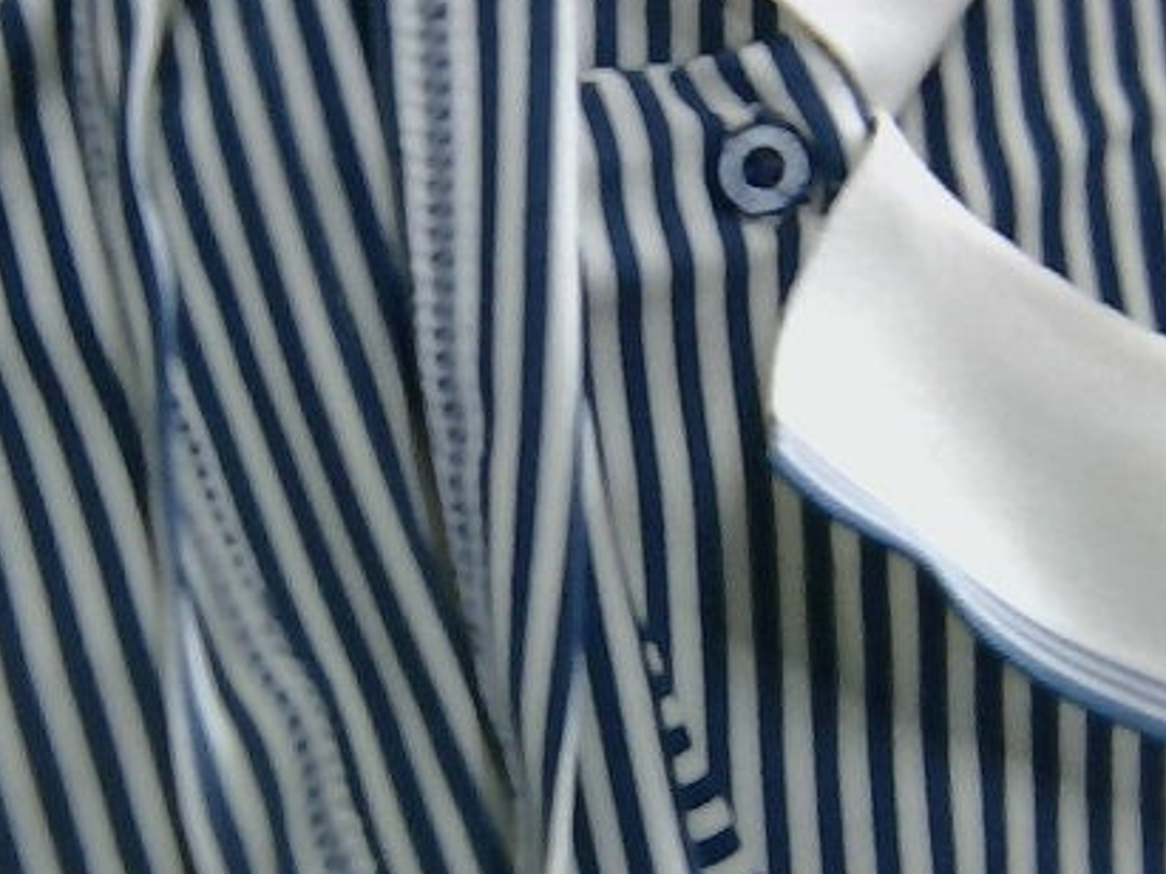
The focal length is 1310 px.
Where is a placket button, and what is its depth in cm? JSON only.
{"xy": [761, 166], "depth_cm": 14.6}
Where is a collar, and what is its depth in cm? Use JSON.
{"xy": [1059, 435], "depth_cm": 14.4}
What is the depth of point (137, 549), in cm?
14.2
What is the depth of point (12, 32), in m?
0.14
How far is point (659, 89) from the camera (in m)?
0.15
